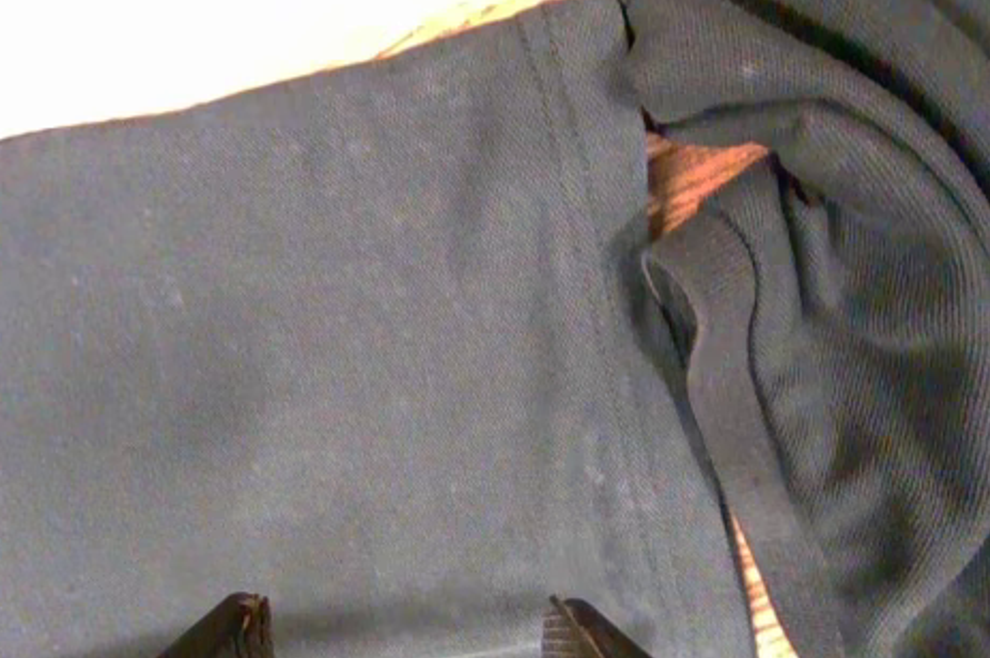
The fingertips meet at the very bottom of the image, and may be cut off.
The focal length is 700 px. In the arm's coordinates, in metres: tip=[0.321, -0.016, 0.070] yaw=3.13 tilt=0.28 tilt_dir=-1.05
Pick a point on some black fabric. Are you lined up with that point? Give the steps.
Black fabric: at (879, 270)
Where the gripper would land: (454, 453)
Offset right in the image ~ 0.082 m
Offset up in the image ~ 0.048 m
Image right, in the arm's axes = (cos(yaw), sin(yaw)) = (cos(3.13), sin(3.13)) = (-1.000, 0.012)
Image up, in the arm's axes = (-sin(yaw), cos(yaw)) = (-0.012, -1.000)
Move = offset right * image right + offset up * image up = 0.082 * (-1.000, 0.012) + 0.048 * (-0.012, -1.000) = (-0.083, -0.047) m
Target = tip + move = (0.321, -0.016) + (-0.083, -0.047) = (0.238, -0.063) m
Length of the move = sqrt((-0.083)**2 + (-0.047)**2) = 0.095 m
Lined up (within 0.02 m)? 0.095 >= 0.02, so no
